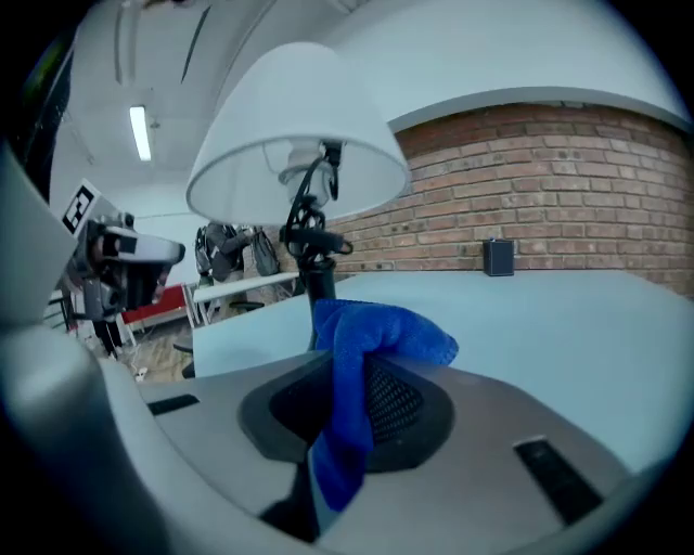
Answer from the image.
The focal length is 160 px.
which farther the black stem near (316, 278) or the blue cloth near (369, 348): black stem
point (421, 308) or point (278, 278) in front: point (421, 308)
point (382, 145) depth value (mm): 90
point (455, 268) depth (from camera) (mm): 632
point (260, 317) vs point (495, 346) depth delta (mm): 241
